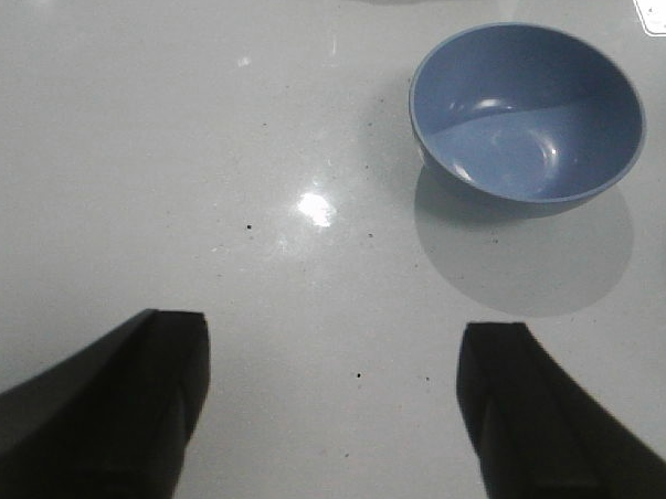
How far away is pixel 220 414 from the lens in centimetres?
29.9

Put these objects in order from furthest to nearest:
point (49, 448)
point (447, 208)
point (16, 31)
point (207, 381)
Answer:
point (16, 31), point (447, 208), point (207, 381), point (49, 448)

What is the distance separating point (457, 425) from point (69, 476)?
0.823 ft

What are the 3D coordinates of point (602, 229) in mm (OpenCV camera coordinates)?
(170, -13, 342)

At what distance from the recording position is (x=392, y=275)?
33.1 cm

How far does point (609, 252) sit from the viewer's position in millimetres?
334

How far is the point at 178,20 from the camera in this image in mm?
438

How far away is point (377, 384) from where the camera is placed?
0.995 feet

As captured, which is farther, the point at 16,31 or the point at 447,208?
the point at 16,31

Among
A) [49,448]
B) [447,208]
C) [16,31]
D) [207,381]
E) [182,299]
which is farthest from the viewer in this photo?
[16,31]

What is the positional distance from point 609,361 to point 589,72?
17.9 centimetres

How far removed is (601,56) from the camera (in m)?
0.333

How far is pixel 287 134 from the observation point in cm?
38.2

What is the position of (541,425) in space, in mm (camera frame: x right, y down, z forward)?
(31, 26, 81)

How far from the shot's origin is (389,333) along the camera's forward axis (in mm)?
315

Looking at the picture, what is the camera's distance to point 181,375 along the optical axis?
93 millimetres

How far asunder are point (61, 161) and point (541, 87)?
0.334 metres

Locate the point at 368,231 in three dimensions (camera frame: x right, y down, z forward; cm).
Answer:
(2.3, -1.2, 34.5)

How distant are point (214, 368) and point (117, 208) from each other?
13.0 centimetres

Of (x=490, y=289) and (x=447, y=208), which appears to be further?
(x=447, y=208)

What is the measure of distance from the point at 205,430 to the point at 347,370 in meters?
0.082

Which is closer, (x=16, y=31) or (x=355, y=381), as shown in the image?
(x=355, y=381)

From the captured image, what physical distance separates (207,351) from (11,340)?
0.268 metres
